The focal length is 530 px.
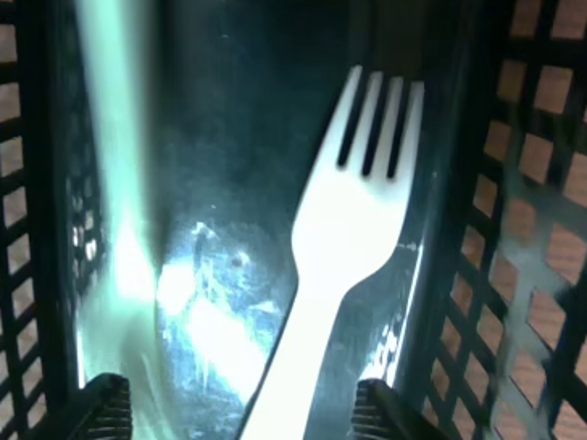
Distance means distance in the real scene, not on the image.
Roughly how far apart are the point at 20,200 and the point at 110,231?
2.8cm

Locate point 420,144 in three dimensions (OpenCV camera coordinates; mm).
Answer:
(32, -19, 136)

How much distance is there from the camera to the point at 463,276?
13.9 centimetres

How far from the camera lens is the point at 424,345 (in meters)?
0.152

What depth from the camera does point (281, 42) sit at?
12.7 cm

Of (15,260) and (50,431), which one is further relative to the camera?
(15,260)

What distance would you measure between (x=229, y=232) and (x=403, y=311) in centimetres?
5.5

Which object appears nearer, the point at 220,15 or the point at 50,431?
the point at 50,431

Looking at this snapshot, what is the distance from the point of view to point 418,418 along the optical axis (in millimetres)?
78

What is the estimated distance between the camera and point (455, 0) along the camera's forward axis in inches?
4.93

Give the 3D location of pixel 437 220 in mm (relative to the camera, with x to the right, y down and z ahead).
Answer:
(38, 0, 143)

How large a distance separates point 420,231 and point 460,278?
0.016 meters

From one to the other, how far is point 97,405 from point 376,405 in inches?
1.68

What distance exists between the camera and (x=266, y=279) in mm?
149

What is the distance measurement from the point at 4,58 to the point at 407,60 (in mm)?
92

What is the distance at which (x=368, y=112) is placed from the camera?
0.133 meters

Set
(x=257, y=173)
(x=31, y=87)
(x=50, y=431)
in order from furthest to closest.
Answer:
(x=257, y=173) → (x=31, y=87) → (x=50, y=431)

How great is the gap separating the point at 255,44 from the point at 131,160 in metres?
0.044

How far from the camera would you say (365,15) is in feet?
0.413

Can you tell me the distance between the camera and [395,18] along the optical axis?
126 millimetres

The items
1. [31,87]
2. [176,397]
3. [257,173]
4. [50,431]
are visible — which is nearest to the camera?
[50,431]

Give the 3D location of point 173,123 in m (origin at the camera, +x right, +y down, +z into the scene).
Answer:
(-0.031, -0.025, 0.133)

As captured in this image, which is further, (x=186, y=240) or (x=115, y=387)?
(x=186, y=240)
